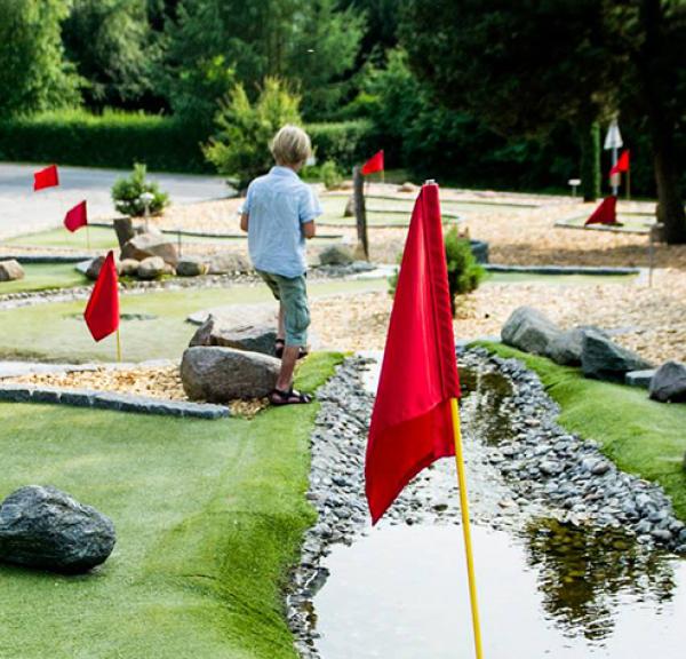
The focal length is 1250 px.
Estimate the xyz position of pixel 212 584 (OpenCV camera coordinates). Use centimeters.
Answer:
(-59, 115, 564)

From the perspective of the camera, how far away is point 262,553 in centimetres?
625

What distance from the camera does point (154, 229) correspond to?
67.3 ft

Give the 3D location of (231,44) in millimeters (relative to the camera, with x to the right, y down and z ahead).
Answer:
(-4104, -10502, 45969)

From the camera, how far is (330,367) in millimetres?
10656

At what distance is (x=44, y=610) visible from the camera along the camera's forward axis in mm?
5188

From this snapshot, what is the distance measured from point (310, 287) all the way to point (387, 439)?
40.0 feet

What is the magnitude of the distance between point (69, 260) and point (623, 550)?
44.3 ft

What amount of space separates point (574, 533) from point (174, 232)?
1693 cm

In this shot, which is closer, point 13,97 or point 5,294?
point 5,294

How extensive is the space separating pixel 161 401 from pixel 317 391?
1.34 meters

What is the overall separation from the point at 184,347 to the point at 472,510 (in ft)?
16.7

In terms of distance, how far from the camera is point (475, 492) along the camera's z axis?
25.8 ft

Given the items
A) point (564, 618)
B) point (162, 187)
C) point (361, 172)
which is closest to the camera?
point (564, 618)

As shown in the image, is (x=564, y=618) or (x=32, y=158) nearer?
(x=564, y=618)

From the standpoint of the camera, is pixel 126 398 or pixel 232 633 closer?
pixel 232 633

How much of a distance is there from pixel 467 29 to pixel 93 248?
7165 millimetres

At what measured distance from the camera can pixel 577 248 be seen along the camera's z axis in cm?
2152

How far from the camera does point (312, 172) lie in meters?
38.4

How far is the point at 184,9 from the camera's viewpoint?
161ft

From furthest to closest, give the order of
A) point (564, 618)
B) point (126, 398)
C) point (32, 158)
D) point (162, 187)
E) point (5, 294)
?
point (32, 158) > point (162, 187) > point (5, 294) > point (126, 398) > point (564, 618)

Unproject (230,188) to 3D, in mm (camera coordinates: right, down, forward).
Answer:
(-3222, -4039, 35719)

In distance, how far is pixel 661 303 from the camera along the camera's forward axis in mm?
13727
